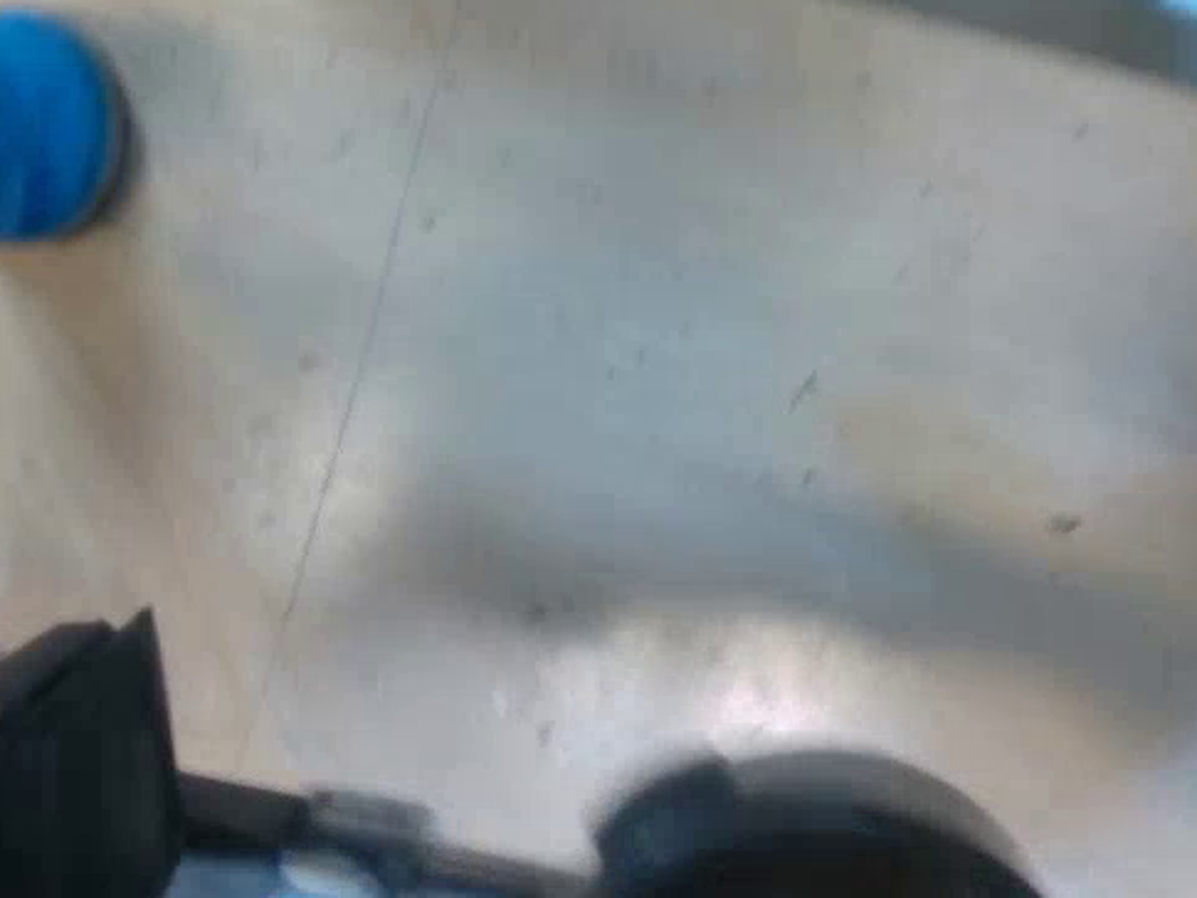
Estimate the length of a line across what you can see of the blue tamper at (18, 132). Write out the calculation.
Real size ~ 4.9 cm
Edges: (18, 11), (18, 240)
Size in pixels = 240 - 11 = 229 px
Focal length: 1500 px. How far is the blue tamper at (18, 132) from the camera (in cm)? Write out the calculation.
Distance from the camera = focal length * real size / size in pixels = 1500 * 4.9 / 229 = 32.1 cm
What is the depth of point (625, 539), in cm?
29.3
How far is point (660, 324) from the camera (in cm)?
29.1
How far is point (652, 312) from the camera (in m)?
0.292
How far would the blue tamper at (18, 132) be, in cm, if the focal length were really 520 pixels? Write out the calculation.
Distance from the camera = focal length * real size / size in pixels = 520 * 4.9 / 229 = 11.1 cm
